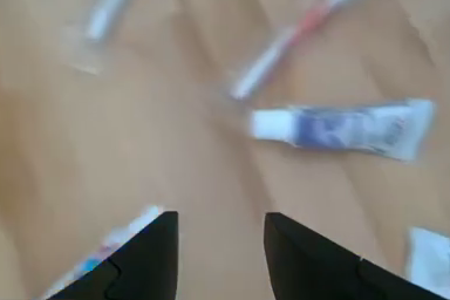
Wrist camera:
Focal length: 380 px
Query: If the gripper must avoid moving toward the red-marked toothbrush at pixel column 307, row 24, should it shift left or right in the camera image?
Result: Left.
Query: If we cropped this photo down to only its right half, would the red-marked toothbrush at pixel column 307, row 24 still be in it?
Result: Yes.
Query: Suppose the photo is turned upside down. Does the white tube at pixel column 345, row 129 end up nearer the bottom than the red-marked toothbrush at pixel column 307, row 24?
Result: No.
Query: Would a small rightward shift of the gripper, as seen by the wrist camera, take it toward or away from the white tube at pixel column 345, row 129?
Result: Toward.
